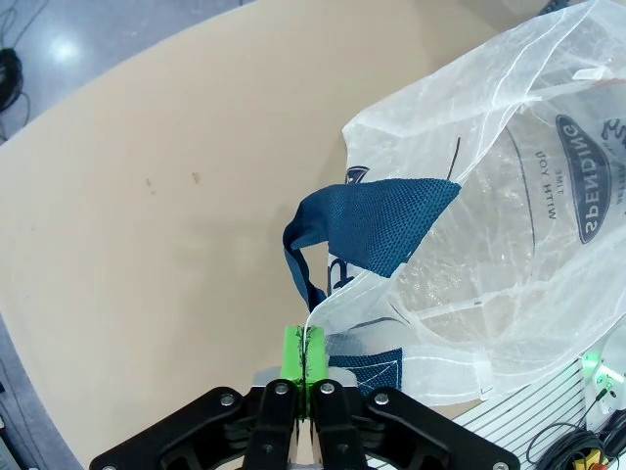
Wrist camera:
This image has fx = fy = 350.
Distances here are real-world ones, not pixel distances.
how far between the spot at x=240, y=108 and the spot at x=92, y=435
Tell me briefly.
~49.0 cm
how far between the spot at x=557, y=442 and the spot at x=182, y=395
Tell me briefly.
~79.6 cm
how far between the spot at x=40, y=408 and the spot at x=275, y=154
Tell me briefly.
~179.4 cm
How far back from the spot at x=182, y=395 is the spot at x=557, y=442 along the optical axis? Tell me briefly.
19.0 cm.
